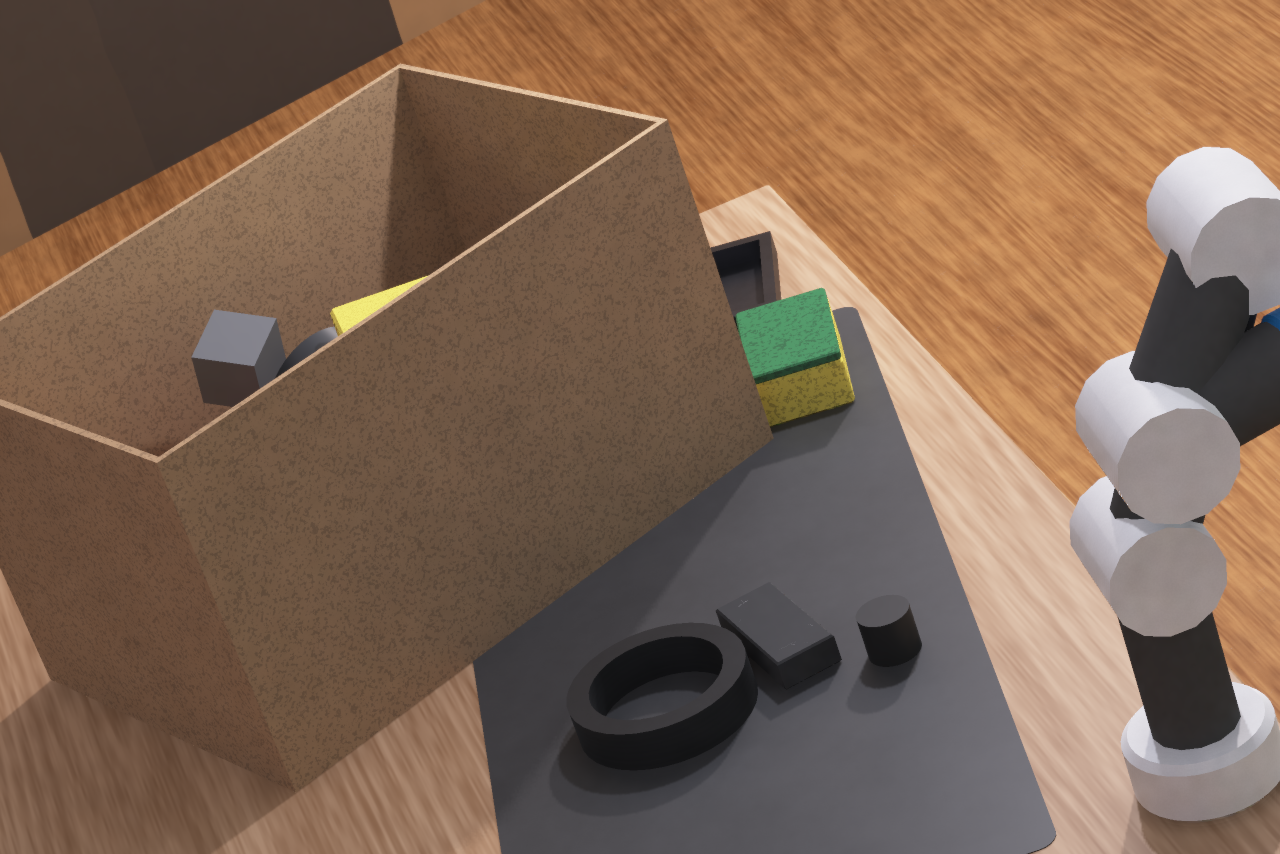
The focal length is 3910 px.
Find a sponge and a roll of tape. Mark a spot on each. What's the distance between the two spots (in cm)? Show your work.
Sponge: at (796, 356), depth ≈ 234.9 cm
Roll of tape: at (674, 726), depth ≈ 206.9 cm
Difference across the image ≈ 21.5 cm
Depth difference = 234.9 - 206.9 = 28.0 cm
Total distance = √(difference across the image² + depth difference²) = √(21.5² + 28.0²) = 35.3 cm
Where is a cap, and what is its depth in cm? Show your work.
Position in the image: (888, 630)
Edges: (877, 597), (900, 663)
Apparent size = √((900 - 877)² + (663 - 597)²) = 70 px
Real size ≈ 3.8 cm
Distance = focal length × real size / apparent size = 3910 × 3.8 / 70 = 212.3 cm
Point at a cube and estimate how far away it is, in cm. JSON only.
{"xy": [237, 356], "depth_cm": 230.8}
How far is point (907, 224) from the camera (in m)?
4.153
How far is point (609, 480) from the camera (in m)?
2.272
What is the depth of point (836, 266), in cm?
252.0
